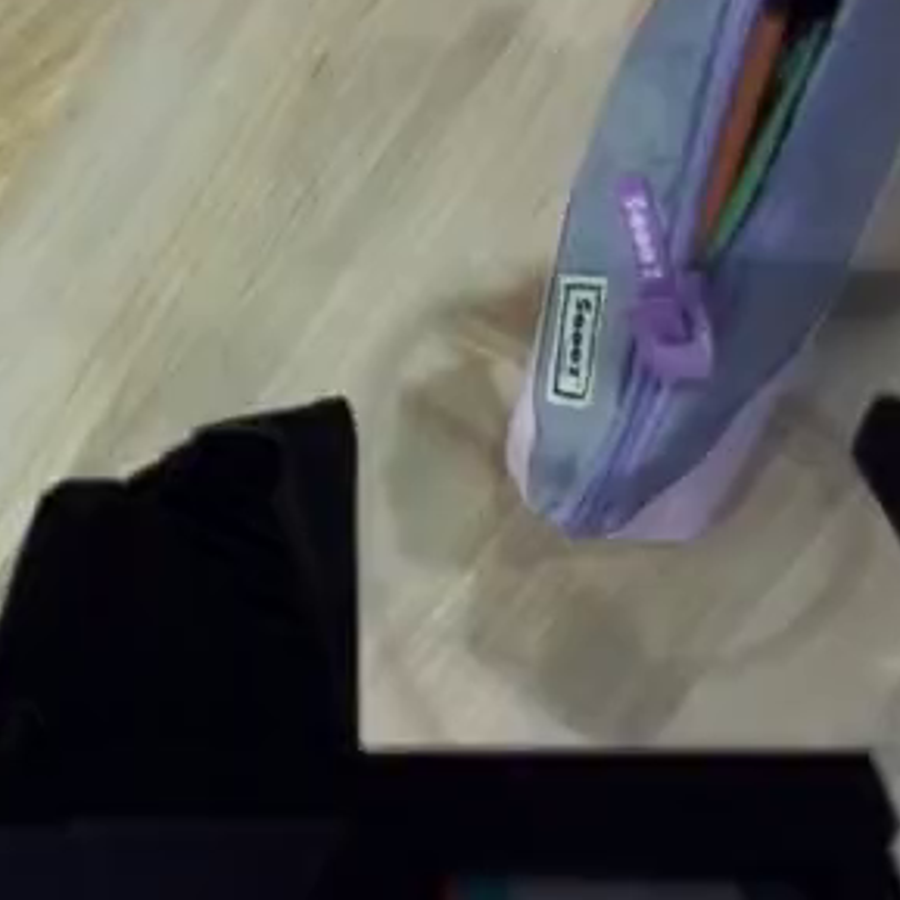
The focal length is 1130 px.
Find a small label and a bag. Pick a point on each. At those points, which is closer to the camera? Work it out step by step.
Small label: at (583, 291), depth ≈ 32.7 cm
Bag: at (770, 85), depth ≈ 28.9 cm
Comparison: 28.9 < 32.7
Closer: bag
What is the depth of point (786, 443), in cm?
37.4
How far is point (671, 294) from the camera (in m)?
0.278
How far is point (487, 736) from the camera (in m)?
0.396
